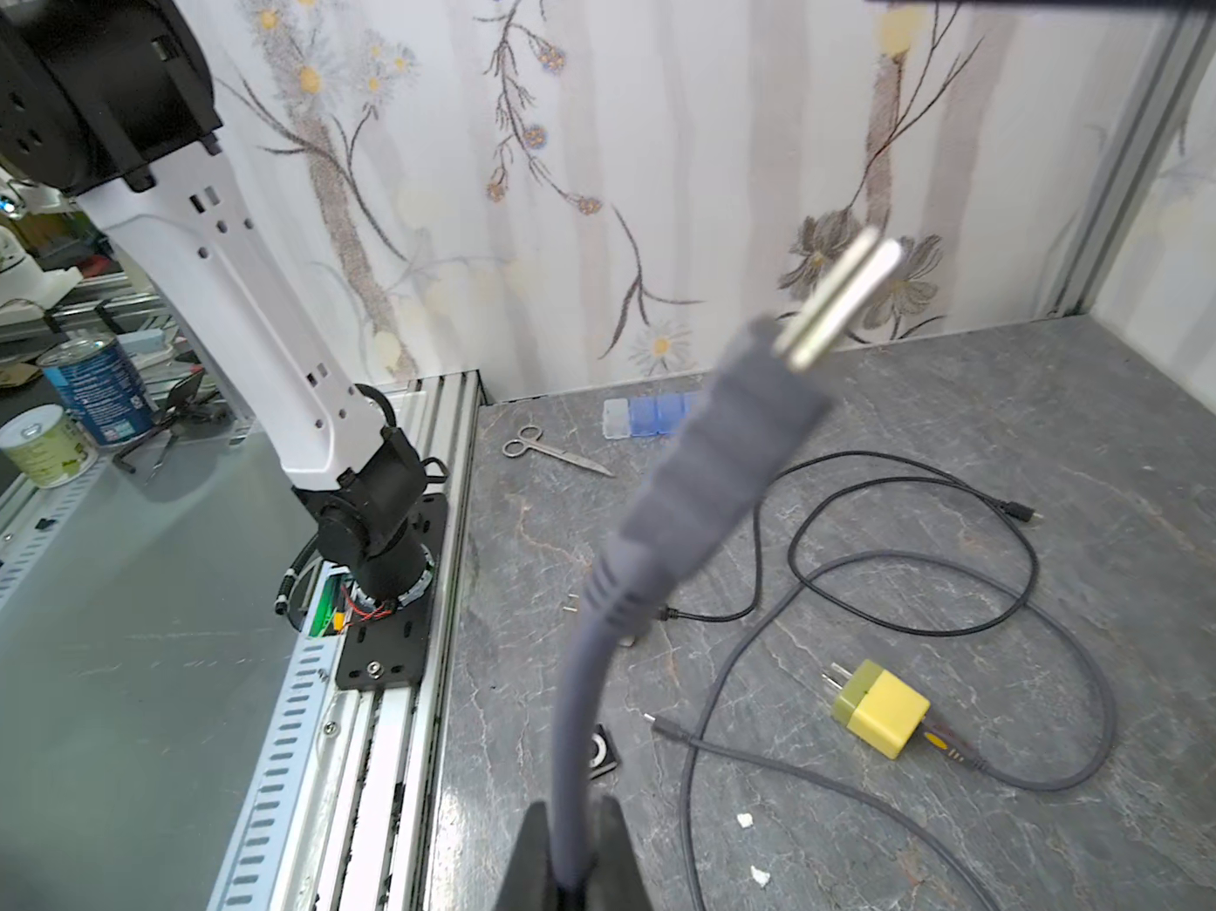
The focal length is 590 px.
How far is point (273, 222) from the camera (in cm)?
62.9
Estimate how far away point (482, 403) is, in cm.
77.4
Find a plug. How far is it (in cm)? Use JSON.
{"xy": [878, 706], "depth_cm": 37.9}
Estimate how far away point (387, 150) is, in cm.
58.5
